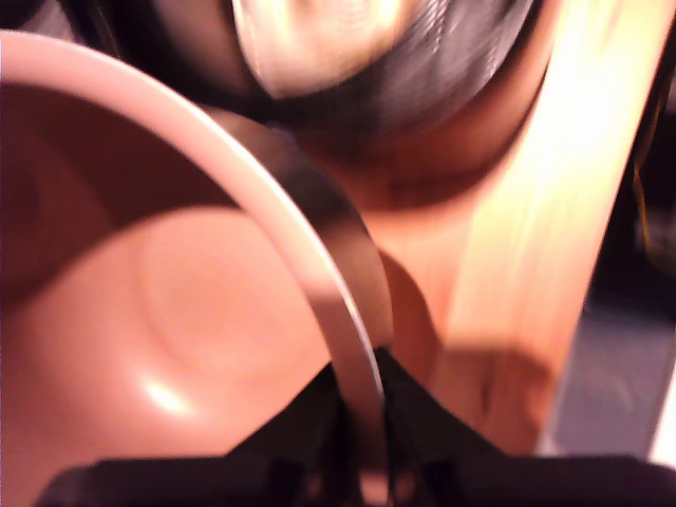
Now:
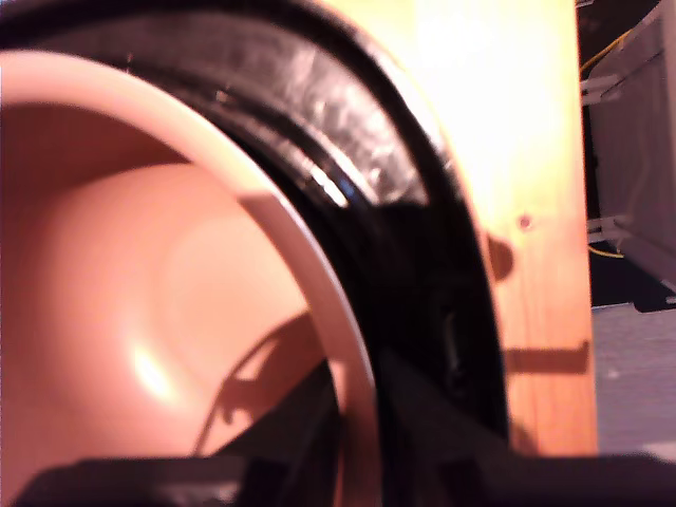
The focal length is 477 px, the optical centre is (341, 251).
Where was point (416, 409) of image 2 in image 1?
on the gripper
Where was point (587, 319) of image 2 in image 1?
[620, 155]
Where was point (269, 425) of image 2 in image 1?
on the gripper
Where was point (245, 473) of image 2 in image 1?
on the gripper
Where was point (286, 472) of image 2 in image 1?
on the gripper
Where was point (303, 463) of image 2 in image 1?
on the gripper
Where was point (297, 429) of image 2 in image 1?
on the gripper
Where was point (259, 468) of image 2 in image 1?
on the gripper
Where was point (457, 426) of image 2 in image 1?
on the gripper
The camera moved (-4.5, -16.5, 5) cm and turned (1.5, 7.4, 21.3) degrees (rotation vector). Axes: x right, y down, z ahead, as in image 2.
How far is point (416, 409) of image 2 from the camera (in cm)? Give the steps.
Same point in image 1: it moves with the camera, so can't triangulate
Depth: about 9.4 cm
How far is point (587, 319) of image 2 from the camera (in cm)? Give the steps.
Same point in image 1: (620, 155)
Lens distortion: small
Corrected for the turn = (620, 155) rotated by (-1.5, -7.4, -21.3) degrees = (495, 95)
Shift in y = 95 - 319 = -224 px
Pixels from centre = 95 - 251 = -156 px
Depth = (focal length * move down - pixels from centre * move ahead) / shift = (477 * (-16.5) - (-156) * 5) / (-224) = (-7870.5 - (-780)) / (-224) = -7090.5 / (-224) = 31.7 cm
